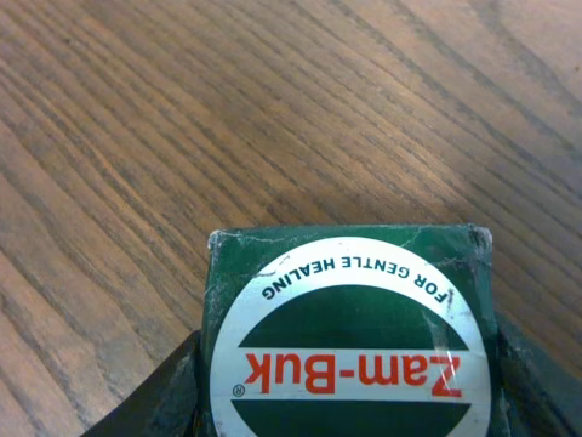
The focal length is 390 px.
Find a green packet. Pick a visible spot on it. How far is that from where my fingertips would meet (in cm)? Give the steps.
Where the fingertips would meet: at (332, 361), depth ≈ 9.5 cm
Green packet: at (349, 340), depth ≈ 7.6 cm
Ahead = object depth − fingertip depth = 7.6 − 9.5 = -1.9 cm
Right of the fingertips ≈ 0.3 cm
Down from the fingertips ≈ -1.1 cm
Total distance = √(ahead² + right² + down²) = √((-1.9)² + 0.3² + (-1.1)²) = 2.2 cm
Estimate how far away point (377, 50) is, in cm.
13.7
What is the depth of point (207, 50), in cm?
13.7
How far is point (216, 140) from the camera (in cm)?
12.5
